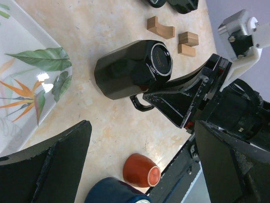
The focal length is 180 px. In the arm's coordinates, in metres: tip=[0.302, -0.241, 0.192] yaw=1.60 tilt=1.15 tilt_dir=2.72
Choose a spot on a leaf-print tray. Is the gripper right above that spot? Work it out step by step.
Leaf-print tray: pixel (11, 47)
Spot straight below the gripper: (60, 122)
Error right in the image ~ -0.070 m
Error up in the image ~ 0.094 m
Image right, in the arm's axes = (cos(yaw), sin(yaw)) = (cos(1.60), sin(1.60)) = (-0.029, 1.000)
Image up, in the arm's axes = (-sin(yaw), cos(yaw)) = (-1.000, -0.029)
Move = error right * image right + error up * image up = -0.070 * (-0.029, 1.000) + 0.094 * (-1.000, -0.029) = (-0.092, -0.073) m
Target = tip + move = (0.302, -0.241) + (-0.092, -0.073) = (0.210, -0.314) m
Length of the move = sqrt((-0.092)**2 + (-0.073)**2) = 0.117 m
Lined up (within 0.02 m)? 0.117 >= 0.02, so no
